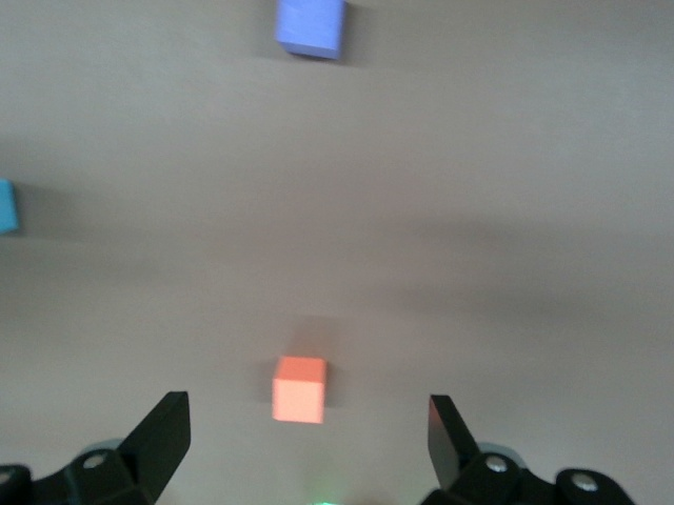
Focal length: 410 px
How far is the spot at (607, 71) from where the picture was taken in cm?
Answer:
46.3 cm
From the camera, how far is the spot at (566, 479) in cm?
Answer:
9.8 cm
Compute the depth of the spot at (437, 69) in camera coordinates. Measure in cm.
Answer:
46.6 cm
